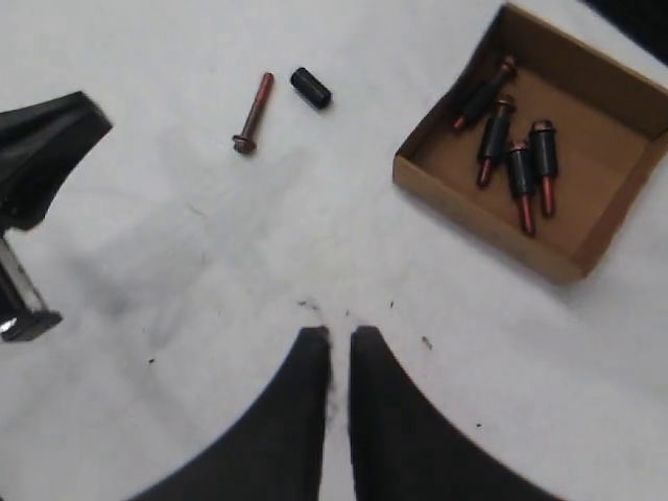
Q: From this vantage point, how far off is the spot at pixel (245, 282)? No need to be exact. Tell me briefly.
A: The spot at pixel (245, 282) has a depth from the camera of 39 centimeters.
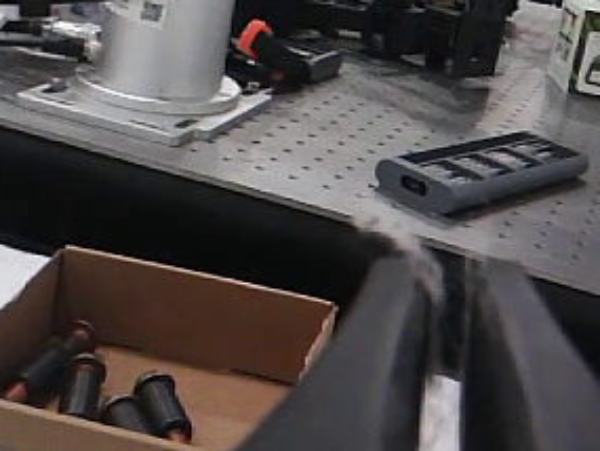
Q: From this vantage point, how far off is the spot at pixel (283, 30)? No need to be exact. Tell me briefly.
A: The spot at pixel (283, 30) has a depth from the camera of 102 centimeters.
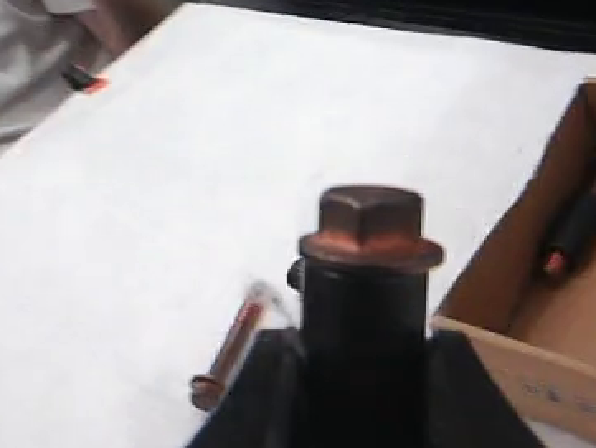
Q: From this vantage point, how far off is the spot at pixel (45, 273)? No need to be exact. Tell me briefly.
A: The spot at pixel (45, 273) has a depth from the camera of 51 centimeters.
